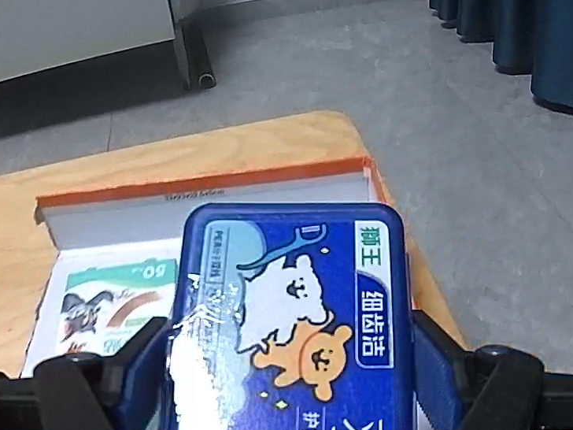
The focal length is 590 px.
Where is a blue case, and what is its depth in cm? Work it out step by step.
Location: (290, 376)
Opposite edges: (169, 351), (412, 350)
Span in the image = sqrt((412 - 169)**2 + (351 - 350)**2) = 243 px
True span ~ 5.0 cm
Depth = focal length * true span / span in the image = 590 * 5.0 / 243 = 12.1 cm
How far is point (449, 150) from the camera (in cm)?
109.6
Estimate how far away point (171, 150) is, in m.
0.488
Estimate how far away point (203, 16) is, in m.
1.668
